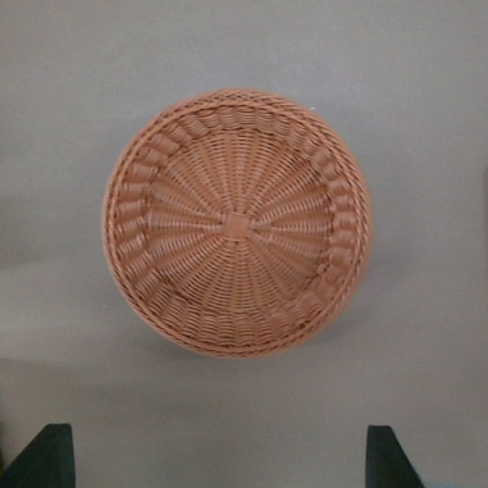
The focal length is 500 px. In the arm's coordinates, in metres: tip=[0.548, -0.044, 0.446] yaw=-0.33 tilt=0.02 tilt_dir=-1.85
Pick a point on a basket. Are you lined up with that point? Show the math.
Basket: pixel (235, 222)
Spot straight below the gripper: (248, 251)
Error right in the picture ~ -0.015 m
Error up in the picture ~ 0.035 m
Picture right, in the arm's axes = (cos(yaw), sin(yaw)) = (cos(-0.33), sin(-0.33)) = (0.946, -0.324)
Picture up, in the arm's axes = (-sin(yaw), cos(yaw)) = (0.324, 0.946)
Move = error right * picture right + error up * picture up = -0.015 * (0.946, -0.324) + 0.035 * (0.324, 0.946) = (-0.003, 0.038) m
Goal = tip + move = (0.548, -0.044) + (-0.003, 0.038) = (0.545, -0.006) m
Distance to move = sqrt((-0.003)**2 + 0.038**2) = 0.038 m
Lined up (within 0.02 m)? 0.038 >= 0.02, so no
